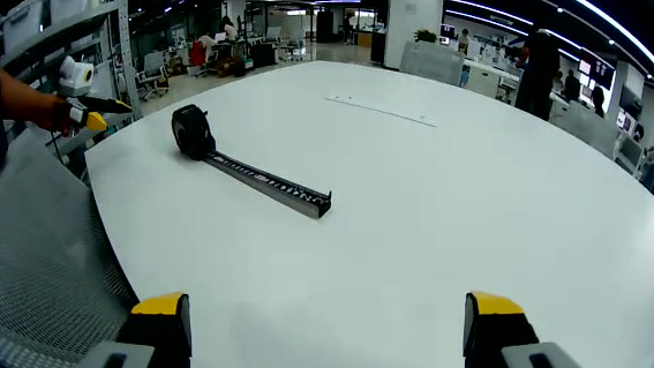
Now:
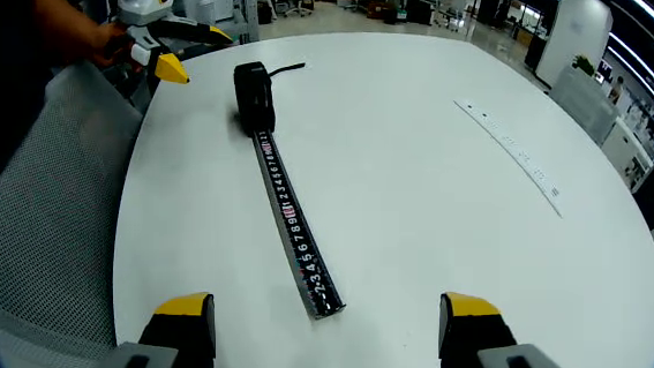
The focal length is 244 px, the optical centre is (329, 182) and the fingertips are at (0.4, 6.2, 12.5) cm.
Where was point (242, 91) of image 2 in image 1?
[181, 130]
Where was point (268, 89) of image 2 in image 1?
[204, 122]
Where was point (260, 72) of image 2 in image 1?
[193, 111]
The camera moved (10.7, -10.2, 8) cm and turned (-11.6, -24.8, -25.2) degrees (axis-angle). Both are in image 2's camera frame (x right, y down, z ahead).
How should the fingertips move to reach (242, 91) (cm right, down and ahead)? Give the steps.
Same point in image 1: (181, 130)
Lens distortion: too large to triangulate
Estimated depth ~ 27.5 cm
Right of the camera ~ -10.8 cm
Down from the camera ~ -11.3 cm
From the fingertips = (right, down, depth) - fingertips = (-10.8, -11.3, 27.5) - (0.4, 6.2, 12.5) = (-11.2, -17.5, 15.0) cm
Would closing now pinch that exact spot? no
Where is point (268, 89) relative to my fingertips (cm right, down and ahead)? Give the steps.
Same point in image 1: (204, 122)
Lens distortion: too large to triangulate
Estimated depth ~ 28.4 cm
Right of the camera ~ -7.7 cm
Down from the camera ~ -11.8 cm
From the fingertips = (right, down, depth) - fingertips = (-7.7, -11.8, 28.4) - (0.4, 6.2, 12.5) = (-8.1, -18.0, 15.9) cm
Would closing now pinch that exact spot? no
